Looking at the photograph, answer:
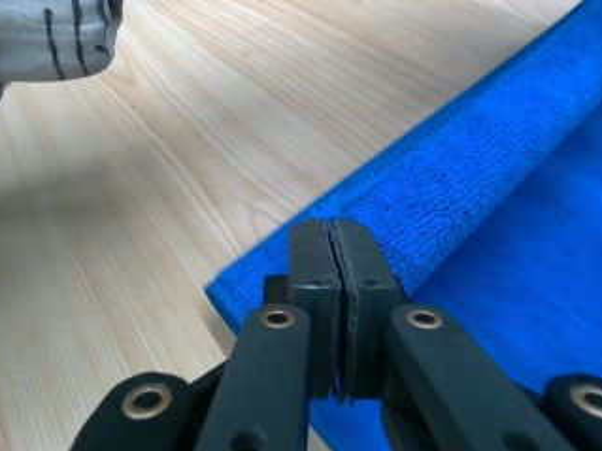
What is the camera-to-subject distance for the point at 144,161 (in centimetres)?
21.5

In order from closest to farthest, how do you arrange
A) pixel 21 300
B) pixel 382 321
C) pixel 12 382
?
pixel 382 321 < pixel 12 382 < pixel 21 300

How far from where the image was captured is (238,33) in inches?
11.15

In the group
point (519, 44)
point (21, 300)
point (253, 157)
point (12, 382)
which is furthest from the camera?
point (519, 44)

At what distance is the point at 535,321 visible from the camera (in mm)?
145

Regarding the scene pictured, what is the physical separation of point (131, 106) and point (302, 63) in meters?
0.11

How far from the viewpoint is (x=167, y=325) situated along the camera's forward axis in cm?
15.7

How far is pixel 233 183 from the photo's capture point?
0.20 meters

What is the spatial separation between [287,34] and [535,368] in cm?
24.2

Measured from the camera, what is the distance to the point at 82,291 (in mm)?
170

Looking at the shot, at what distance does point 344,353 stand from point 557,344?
98mm

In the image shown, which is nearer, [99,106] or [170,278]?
[170,278]

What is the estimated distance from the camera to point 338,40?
26.5 centimetres

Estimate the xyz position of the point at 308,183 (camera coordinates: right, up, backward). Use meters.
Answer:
(0.003, 0.020, -0.194)

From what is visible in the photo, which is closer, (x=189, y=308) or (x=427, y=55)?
(x=189, y=308)

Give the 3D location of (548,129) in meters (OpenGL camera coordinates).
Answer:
(0.100, 0.039, -0.169)

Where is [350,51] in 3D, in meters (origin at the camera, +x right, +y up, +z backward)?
(0.030, 0.108, -0.256)

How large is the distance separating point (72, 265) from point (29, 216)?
0.146 ft

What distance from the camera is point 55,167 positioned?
218 millimetres

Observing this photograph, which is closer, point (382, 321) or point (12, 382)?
point (382, 321)

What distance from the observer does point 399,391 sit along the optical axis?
0.227 feet

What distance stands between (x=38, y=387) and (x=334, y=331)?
130mm

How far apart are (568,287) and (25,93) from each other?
0.32 metres
